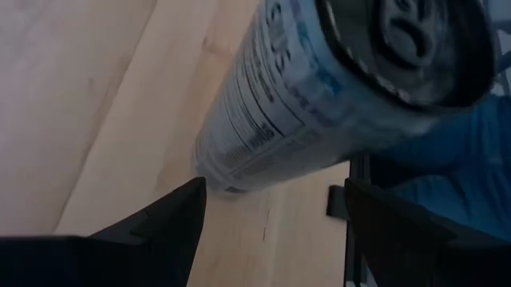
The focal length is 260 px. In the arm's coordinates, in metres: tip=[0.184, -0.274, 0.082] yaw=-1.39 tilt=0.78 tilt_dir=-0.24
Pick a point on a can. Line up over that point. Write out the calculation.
Can: pixel (355, 70)
Where the gripper would land: (223, 212)
Error right in the image ≈ -0.011 m, after correcting for the viewing angle (in raw pixels, the point is right of the landing spot)
Error up in the image ≈ 0.015 m
Image right, in the arm's axes = (cos(yaw), sin(yaw)) = (cos(-1.39), sin(-1.39)) = (0.180, -0.984)
Image up, in the arm's axes = (-sin(yaw), cos(yaw)) = (0.984, 0.180)
Move = error right × image right + error up × image up = -0.011 × (0.180, -0.984) + 0.015 × (0.984, 0.180) = (0.013, 0.014) m
Goal = tip + move = (0.184, -0.274) + (0.013, 0.014) = (0.197, -0.260) m
Length of the move = √(0.013² + 0.014²) = 0.019 m
Already lined up (within 0.02 m)? 0.019 < 0.02, so yes
